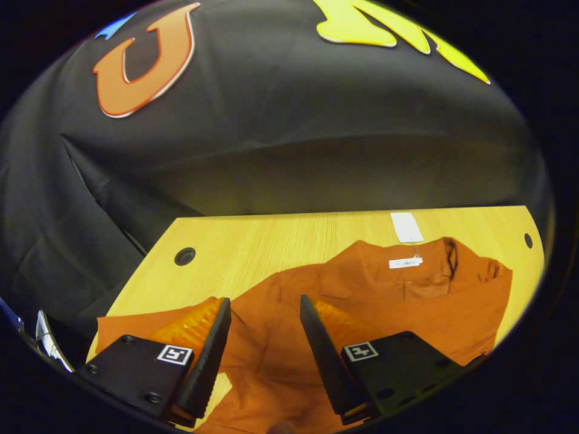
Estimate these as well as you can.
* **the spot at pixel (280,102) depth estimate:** 9.3 inches
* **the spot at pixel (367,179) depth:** 12.7 inches
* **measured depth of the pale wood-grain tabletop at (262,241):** 14.5 inches
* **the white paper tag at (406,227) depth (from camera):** 13.1 inches
